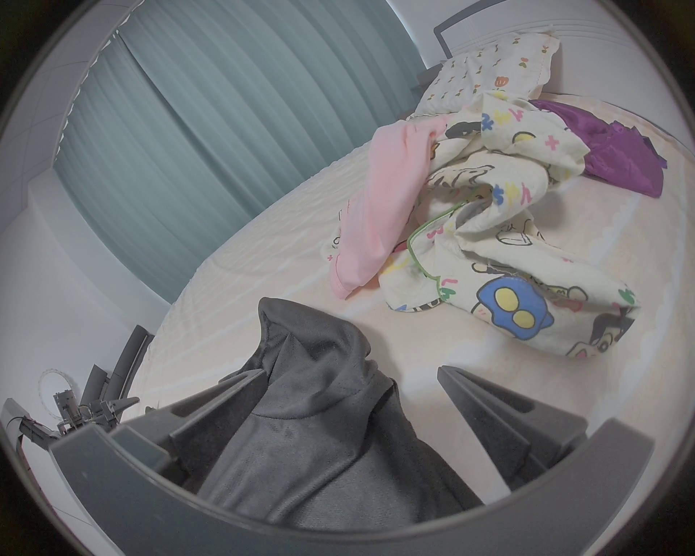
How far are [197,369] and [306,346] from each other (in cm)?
26.2

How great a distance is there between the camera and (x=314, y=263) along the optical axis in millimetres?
256

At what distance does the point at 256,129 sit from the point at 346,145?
0.613 meters

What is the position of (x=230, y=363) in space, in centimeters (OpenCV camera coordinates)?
(-15.1, 11.0, 20.7)

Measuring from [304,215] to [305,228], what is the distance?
0.084 meters

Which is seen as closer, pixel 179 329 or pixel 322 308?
pixel 322 308

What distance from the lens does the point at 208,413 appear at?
4.7cm

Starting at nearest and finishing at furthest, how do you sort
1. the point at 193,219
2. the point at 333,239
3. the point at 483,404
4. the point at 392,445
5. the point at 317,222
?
the point at 483,404, the point at 392,445, the point at 333,239, the point at 317,222, the point at 193,219

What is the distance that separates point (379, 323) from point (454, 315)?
5.6 centimetres

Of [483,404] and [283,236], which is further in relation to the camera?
[283,236]

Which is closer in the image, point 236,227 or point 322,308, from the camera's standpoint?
point 322,308

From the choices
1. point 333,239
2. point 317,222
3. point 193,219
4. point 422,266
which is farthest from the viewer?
point 193,219

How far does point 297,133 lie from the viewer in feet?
3.320

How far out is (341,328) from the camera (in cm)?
12.7

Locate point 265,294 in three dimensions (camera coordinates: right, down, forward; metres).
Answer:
(-0.126, 0.026, 0.274)

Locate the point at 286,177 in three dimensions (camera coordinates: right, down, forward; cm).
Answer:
(-42.8, -70.5, 119.0)

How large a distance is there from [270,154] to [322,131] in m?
0.382

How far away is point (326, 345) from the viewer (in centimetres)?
12.8

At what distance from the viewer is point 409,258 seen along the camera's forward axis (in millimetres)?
135

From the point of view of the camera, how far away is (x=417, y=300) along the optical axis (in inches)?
5.05

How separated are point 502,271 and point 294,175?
4.565 ft

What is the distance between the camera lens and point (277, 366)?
139 mm

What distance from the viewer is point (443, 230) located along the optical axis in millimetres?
114
